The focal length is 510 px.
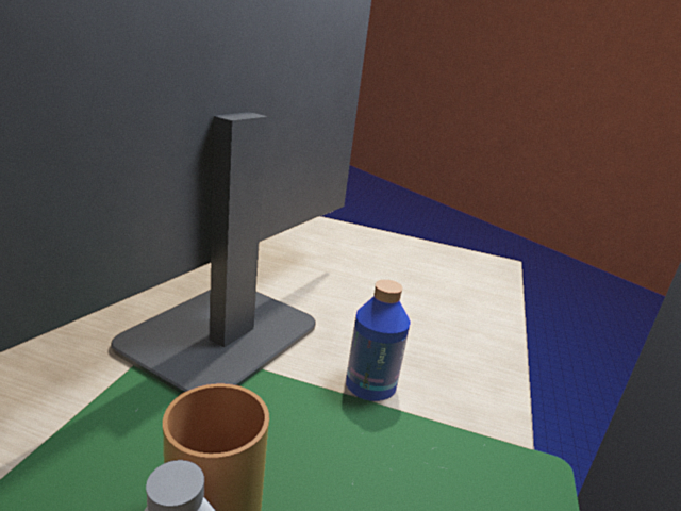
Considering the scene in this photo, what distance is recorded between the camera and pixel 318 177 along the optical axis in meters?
0.73

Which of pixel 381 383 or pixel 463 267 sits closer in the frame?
pixel 381 383

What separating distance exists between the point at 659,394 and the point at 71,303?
3.059 feet

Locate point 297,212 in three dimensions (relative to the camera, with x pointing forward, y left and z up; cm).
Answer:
(71.0, 6.0, 6.0)

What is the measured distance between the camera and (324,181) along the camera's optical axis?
74.7 cm

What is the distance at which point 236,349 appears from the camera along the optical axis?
2.008 feet

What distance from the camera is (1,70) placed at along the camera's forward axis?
1.107 feet

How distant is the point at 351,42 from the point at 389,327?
0.40 meters

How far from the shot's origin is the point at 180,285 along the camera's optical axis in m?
0.76

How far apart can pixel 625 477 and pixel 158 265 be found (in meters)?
0.93

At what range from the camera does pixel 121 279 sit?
1.572ft

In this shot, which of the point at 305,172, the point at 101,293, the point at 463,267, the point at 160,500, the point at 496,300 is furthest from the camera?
the point at 463,267

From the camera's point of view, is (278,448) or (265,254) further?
(265,254)

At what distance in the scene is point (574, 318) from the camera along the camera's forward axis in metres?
2.57

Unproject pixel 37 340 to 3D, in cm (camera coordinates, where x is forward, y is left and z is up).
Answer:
(59.9, 35.7, -10.0)

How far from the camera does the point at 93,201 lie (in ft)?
1.40

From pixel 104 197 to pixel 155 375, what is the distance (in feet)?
0.71
